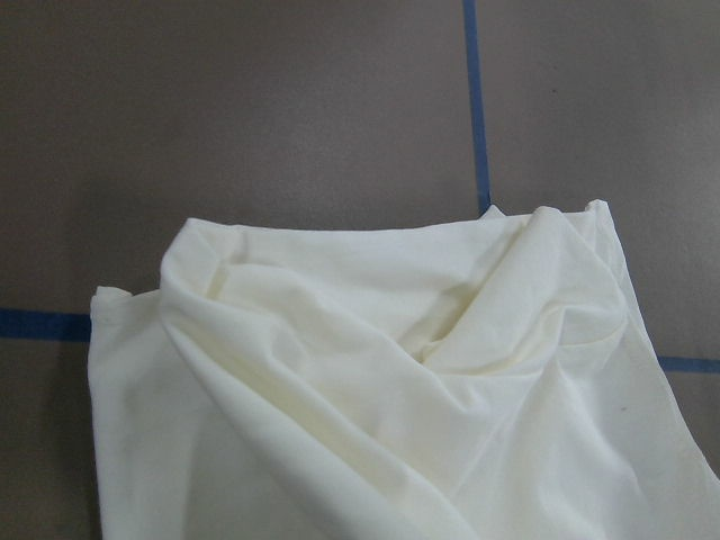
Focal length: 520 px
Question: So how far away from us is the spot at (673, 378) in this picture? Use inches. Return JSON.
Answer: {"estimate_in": 13.7}

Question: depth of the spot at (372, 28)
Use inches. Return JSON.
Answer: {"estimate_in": 11.5}

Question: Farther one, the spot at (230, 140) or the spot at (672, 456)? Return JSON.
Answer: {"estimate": "spot at (672, 456)"}

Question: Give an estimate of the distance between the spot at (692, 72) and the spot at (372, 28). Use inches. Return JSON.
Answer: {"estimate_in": 13.6}

